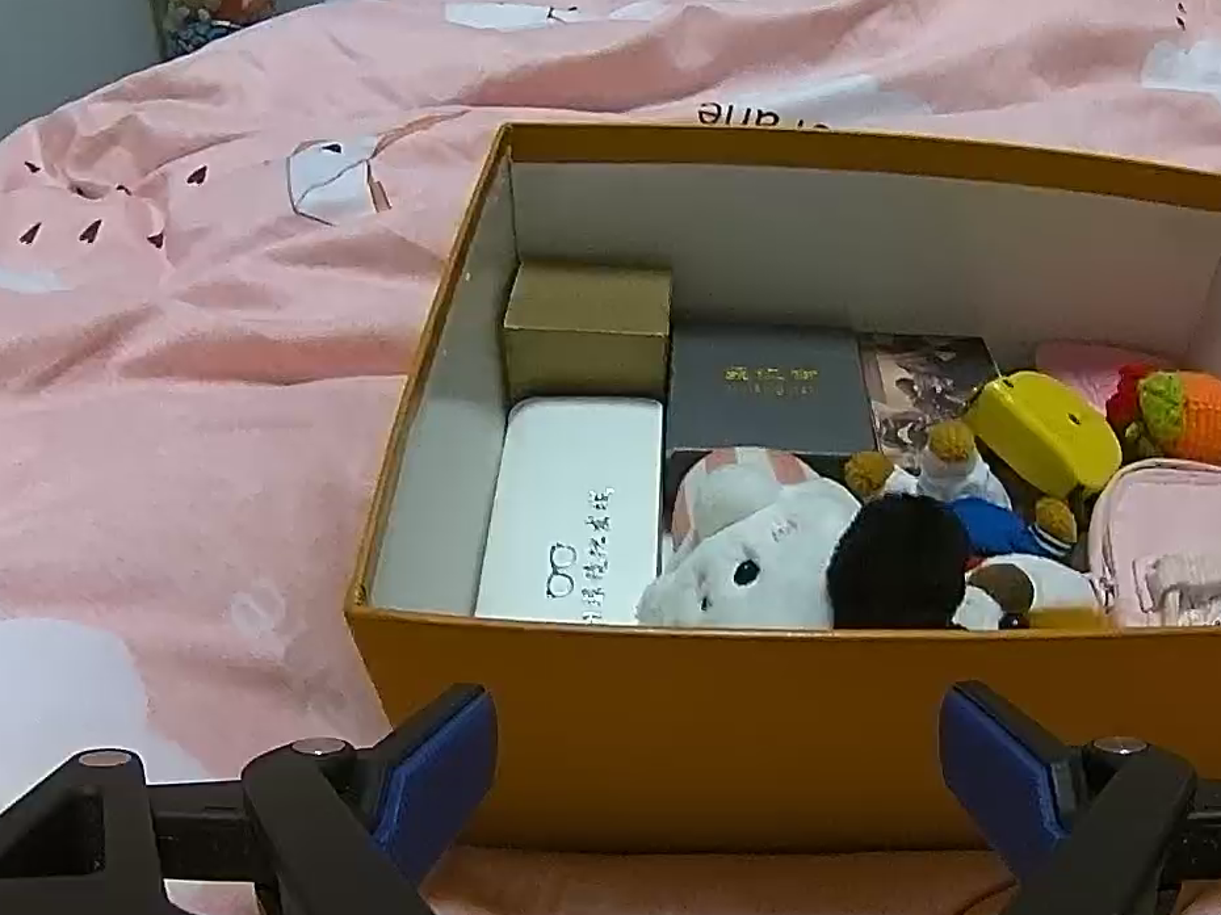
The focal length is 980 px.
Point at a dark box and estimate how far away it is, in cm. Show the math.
Location: (763, 391)
Opposite edges: (664, 417), (872, 417)
Span in the image = 872 - 664 = 208 px
True span ≈ 6.8 cm
Depth = focal length × true span / span in the image = 980 × 6.8 / 208 = 32.0 cm
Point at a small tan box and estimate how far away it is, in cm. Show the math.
Location: (586, 331)
Opposite edges: (583, 395), (586, 263)
Span in the image = √((586 - 583)² + (395 - 263)²) = 132 px
True span ≈ 4.6 cm
Depth = focal length × true span / span in the image = 980 × 4.6 / 132 = 34.2 cm
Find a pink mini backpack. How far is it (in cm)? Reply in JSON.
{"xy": [1208, 541], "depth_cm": 26.2}
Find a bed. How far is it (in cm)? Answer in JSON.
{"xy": [57, 406], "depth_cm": 24.3}
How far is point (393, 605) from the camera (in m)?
0.195
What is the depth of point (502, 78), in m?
0.473
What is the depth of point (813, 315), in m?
0.355
